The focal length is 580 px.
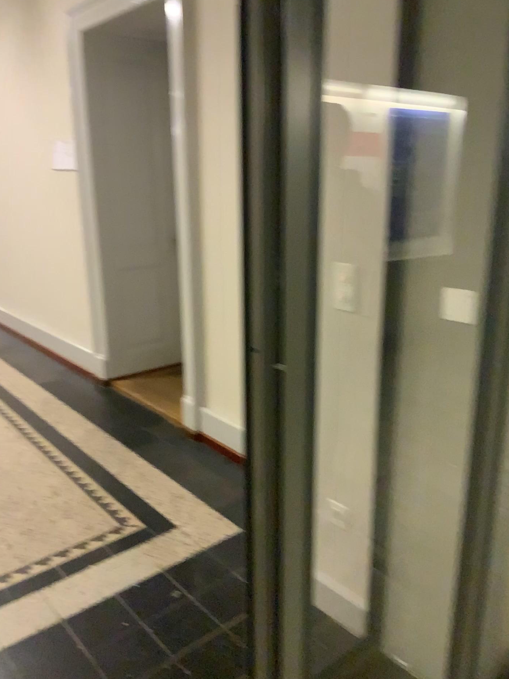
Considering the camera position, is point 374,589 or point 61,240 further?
point 61,240

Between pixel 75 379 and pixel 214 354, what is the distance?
169cm

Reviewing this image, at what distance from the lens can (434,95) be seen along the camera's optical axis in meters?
1.03

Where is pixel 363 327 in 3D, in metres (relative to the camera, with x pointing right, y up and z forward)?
(0.22, 0.02, 1.15)

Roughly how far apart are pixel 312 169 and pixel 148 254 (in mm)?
3270

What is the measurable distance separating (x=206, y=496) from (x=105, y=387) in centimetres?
172

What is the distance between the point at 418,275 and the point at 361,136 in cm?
28

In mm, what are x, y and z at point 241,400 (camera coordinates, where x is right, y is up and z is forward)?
(-69, -319, 3021)

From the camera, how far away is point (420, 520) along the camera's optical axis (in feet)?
4.08

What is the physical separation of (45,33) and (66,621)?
13.6 feet

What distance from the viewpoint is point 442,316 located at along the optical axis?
1141 millimetres

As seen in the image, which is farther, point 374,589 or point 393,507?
point 374,589

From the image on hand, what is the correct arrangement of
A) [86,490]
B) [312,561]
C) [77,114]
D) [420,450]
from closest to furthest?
[420,450], [312,561], [86,490], [77,114]

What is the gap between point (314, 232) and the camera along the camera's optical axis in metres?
1.10

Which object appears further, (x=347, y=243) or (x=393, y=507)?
(x=393, y=507)

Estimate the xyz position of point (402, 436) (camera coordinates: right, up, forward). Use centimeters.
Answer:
(30, -20, 119)

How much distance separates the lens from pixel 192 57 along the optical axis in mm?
2995

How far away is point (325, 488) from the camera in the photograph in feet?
4.52

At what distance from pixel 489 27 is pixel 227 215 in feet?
6.21

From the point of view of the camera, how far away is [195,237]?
123 inches

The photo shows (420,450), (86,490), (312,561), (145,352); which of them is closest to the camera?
(420,450)

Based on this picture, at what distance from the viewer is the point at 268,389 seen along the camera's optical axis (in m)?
1.37

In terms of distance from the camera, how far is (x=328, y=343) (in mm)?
1177
